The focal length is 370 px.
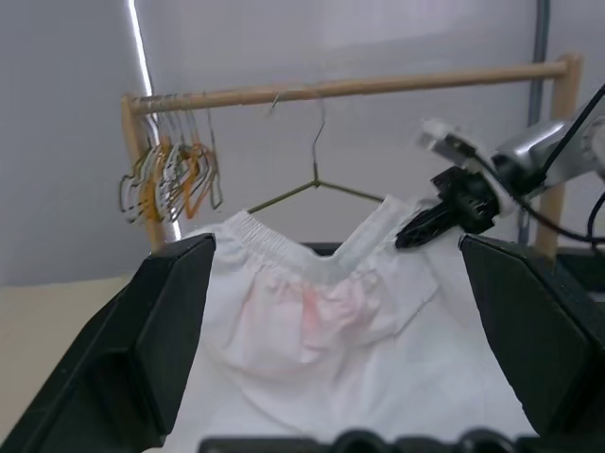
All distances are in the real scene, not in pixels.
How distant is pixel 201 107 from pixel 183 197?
0.17 metres

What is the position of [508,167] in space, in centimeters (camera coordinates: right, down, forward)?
(19.4, -5.6, 34.9)

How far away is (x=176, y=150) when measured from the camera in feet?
2.31

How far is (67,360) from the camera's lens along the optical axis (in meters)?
0.06

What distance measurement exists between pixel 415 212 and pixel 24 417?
0.35 m

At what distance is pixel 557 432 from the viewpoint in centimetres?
6.5

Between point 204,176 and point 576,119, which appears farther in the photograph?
point 204,176

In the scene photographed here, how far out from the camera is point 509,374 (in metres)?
0.08

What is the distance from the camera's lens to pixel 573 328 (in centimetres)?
6.4

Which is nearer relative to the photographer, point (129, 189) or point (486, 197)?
point (486, 197)

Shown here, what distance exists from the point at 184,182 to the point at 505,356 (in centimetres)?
67.4

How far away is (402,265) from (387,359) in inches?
3.69

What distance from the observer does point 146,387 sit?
6.5cm

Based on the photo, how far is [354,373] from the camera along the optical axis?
359 mm

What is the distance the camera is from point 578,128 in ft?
1.07

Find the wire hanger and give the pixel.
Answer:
[317,179]

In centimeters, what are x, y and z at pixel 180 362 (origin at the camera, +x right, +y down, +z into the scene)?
(-2.5, 2.8, 7.6)

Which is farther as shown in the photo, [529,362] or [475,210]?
[475,210]
